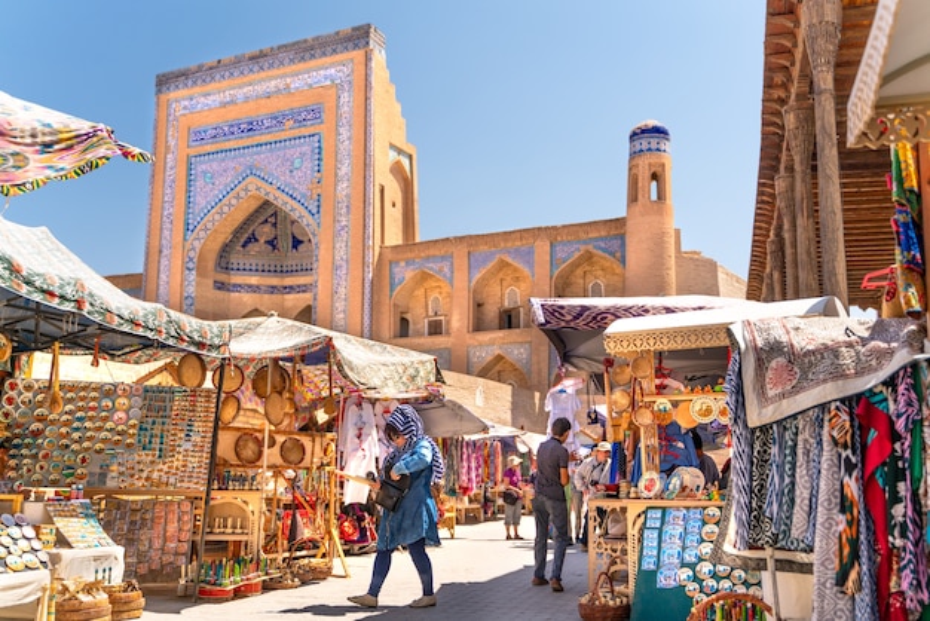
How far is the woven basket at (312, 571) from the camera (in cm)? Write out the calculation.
Edges: (294, 573), (332, 566)
Real size ≈ 32.9 cm
Apparent size = √((332 − 294)² + (573 − 566)²) = 39 px
Focal length ≈ 940 px
Depth = focal length × real size / apparent size = 940 × 32.9 / 39 = 793.0 cm
